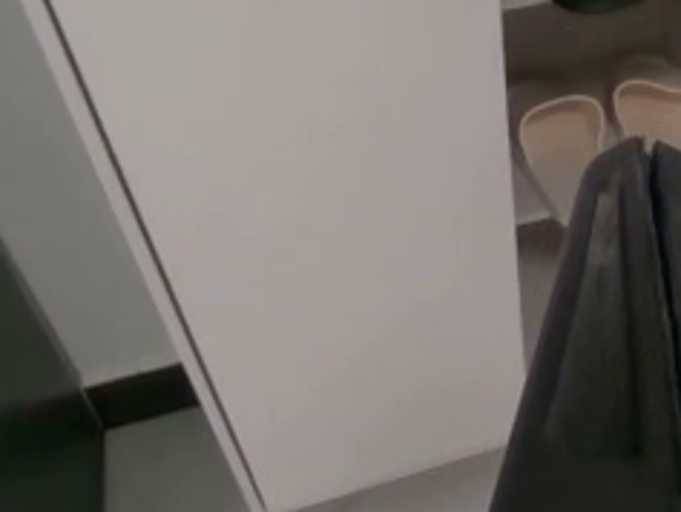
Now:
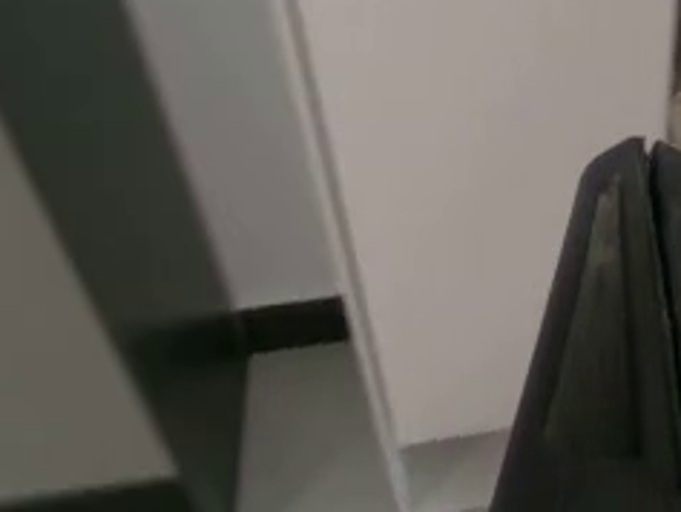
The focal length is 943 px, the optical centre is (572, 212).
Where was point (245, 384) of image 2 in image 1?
[103, 464]
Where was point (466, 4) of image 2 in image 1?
[274, 54]
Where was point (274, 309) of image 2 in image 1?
[124, 381]
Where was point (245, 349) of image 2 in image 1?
[99, 426]
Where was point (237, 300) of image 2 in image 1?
[82, 376]
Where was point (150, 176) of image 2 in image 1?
out of view
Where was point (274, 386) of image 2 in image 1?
[133, 464]
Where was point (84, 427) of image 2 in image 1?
out of view
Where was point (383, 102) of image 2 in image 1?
[197, 166]
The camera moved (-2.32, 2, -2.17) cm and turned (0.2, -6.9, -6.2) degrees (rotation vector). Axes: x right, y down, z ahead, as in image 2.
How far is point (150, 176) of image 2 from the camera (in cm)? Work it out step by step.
Same point in image 1: out of view, so can't triangulate
Estimated depth ≈ 65.2 cm
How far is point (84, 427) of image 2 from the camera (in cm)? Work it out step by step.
Same point in image 1: out of view, so can't triangulate
Estimated depth ≈ 60.0 cm
